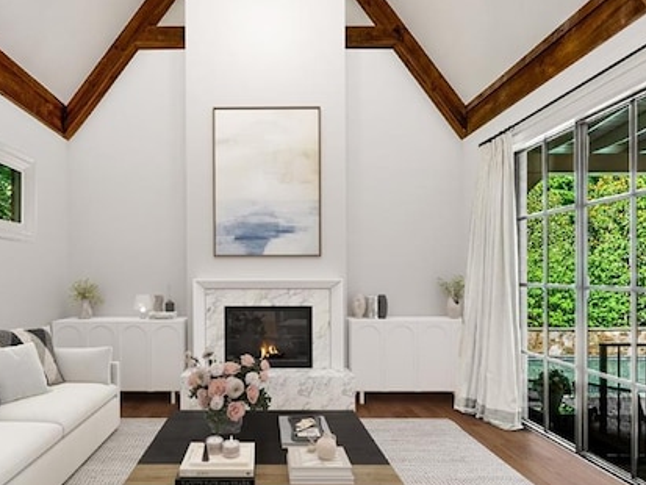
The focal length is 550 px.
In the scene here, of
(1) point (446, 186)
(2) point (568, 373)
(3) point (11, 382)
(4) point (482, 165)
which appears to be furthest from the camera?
(1) point (446, 186)

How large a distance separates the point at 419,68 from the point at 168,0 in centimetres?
279

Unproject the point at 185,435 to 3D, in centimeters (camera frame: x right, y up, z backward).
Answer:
(-77, -108, -299)

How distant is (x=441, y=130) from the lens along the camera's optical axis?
6.16 metres

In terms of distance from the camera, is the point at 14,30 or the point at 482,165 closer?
the point at 14,30

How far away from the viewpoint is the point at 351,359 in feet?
17.7

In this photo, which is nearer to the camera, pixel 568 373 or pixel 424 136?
pixel 568 373

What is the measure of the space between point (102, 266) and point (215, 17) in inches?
110

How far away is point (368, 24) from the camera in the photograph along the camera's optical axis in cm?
616

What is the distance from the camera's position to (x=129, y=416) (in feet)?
15.2

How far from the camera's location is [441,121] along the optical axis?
617 cm

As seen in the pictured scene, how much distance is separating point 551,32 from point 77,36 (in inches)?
161

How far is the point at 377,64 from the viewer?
6141 mm

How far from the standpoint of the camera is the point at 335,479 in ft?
7.80

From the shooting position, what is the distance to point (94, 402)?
356cm

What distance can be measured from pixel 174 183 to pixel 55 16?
193 centimetres

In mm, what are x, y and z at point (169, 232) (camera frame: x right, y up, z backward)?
(-1655, 110, -5838)

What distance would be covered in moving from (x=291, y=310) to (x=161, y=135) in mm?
2381

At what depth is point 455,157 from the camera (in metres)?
6.15

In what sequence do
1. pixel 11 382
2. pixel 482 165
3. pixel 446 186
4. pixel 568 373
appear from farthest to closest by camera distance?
pixel 446 186
pixel 482 165
pixel 568 373
pixel 11 382

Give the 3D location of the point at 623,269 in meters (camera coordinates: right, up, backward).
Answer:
(1.85, -0.18, -3.68)

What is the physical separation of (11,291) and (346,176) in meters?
3.39

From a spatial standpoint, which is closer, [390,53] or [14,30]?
[14,30]
